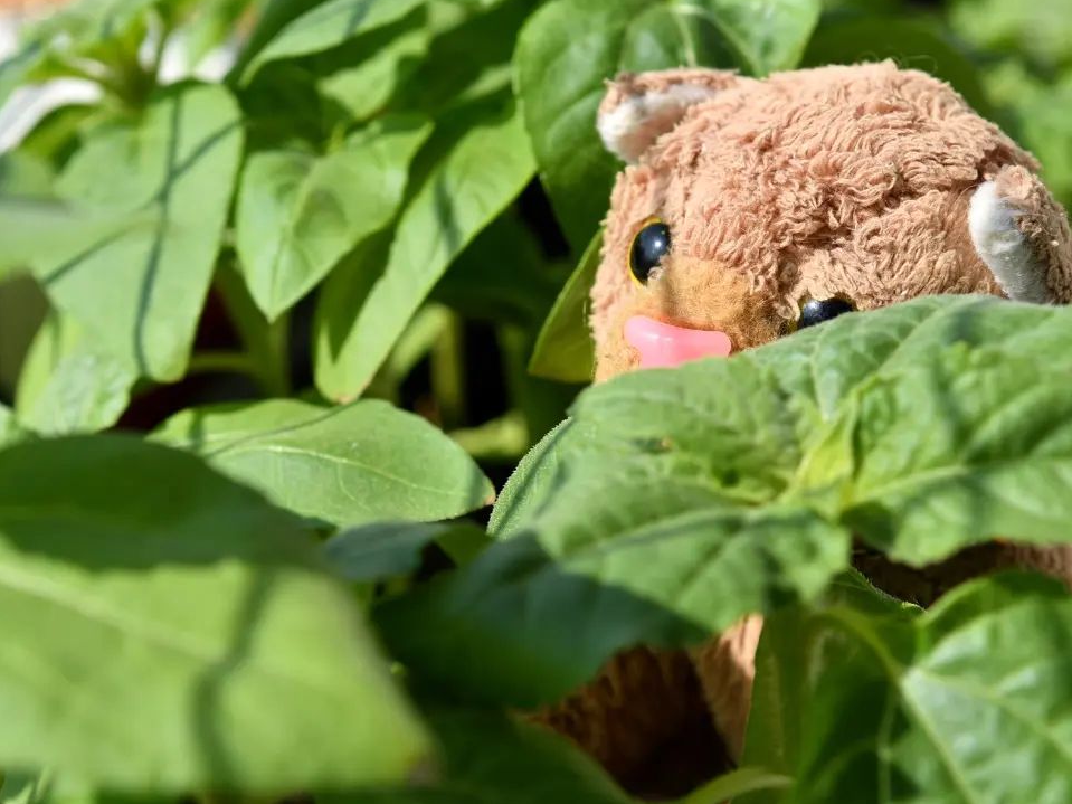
**Need depth of the bear ear at [653, 105] from the camera.**
42.6 cm

**What is the range offset of the spot at pixel [1034, 207] behind the spot at pixel [326, 628]?**
11.8 cm

**quick check: the brown plush toy at [777, 268] or the spot at pixel [135, 272] closer to cam?**
the brown plush toy at [777, 268]

**distance from camera to the spot at pixel [94, 570]?**
29.0 cm

